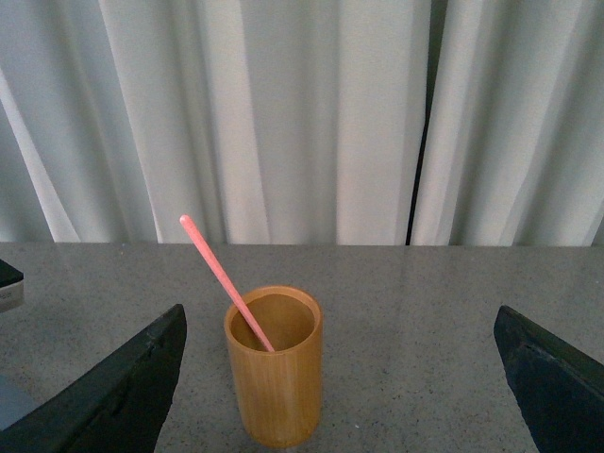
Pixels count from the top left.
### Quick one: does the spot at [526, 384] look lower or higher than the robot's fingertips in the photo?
Lower.

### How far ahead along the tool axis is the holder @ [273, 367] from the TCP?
Roughly 11.7 centimetres.

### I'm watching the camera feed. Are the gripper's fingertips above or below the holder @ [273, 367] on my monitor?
Above.

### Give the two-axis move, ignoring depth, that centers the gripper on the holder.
Left 3.0 centimetres and down 16.0 centimetres.

